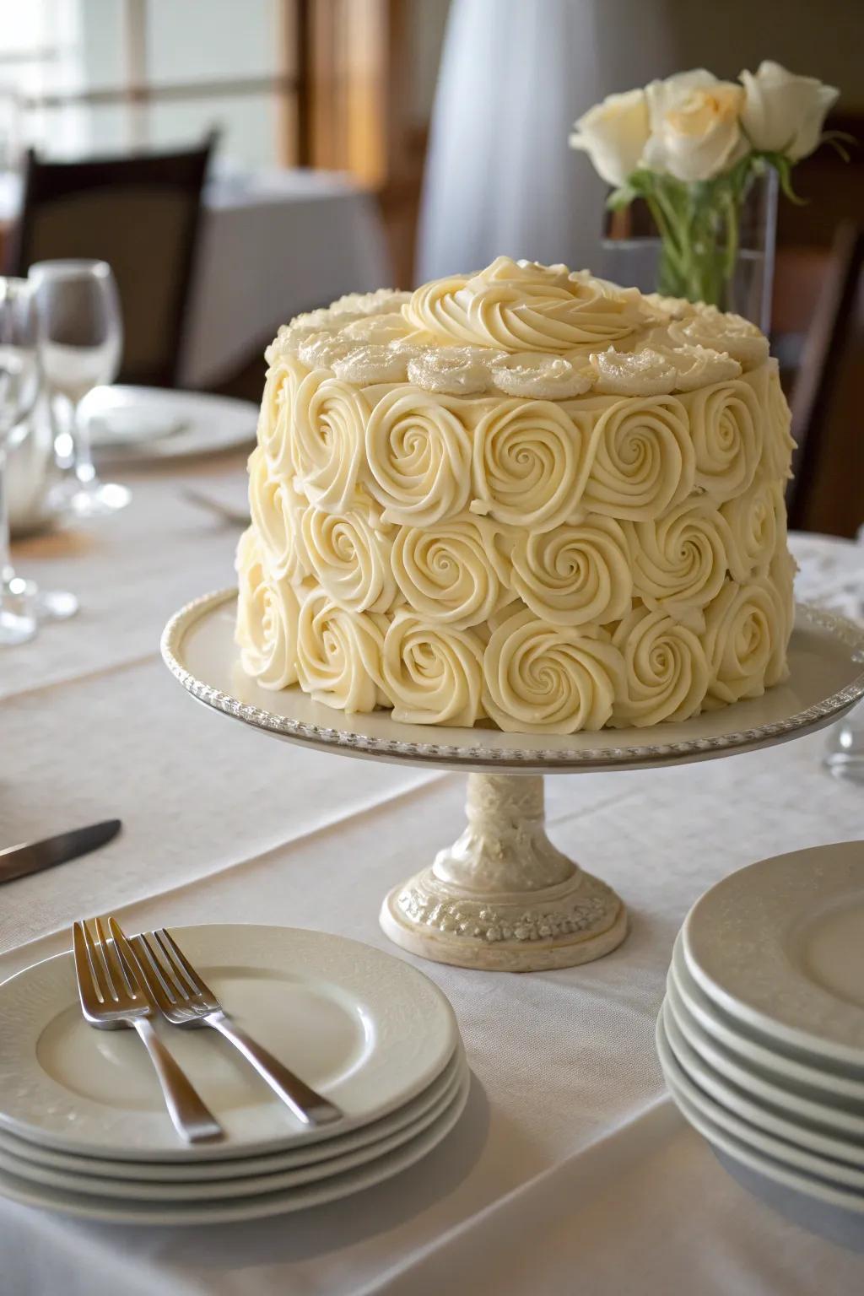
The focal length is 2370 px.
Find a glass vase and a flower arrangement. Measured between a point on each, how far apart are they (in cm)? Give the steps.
Glass vase: pixel (701, 251), depth ~ 152.3 cm
Flower arrangement: pixel (704, 161), depth ~ 146.7 cm
Gap in the image plane ~ 4.6 cm
Depth gap = 152.3 - 146.7 = 5.6 cm
Straight-line distance = sqrt(gap in the image plane**2 + depth gap**2) = sqrt(4.6**2 + 5.6**2) = 7.2 cm
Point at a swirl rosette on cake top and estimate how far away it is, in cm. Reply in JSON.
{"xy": [522, 309], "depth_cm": 106.7}
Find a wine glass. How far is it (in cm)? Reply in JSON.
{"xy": [79, 369], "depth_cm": 164.8}
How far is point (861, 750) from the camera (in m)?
1.242
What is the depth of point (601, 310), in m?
1.084
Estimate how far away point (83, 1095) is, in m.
0.906
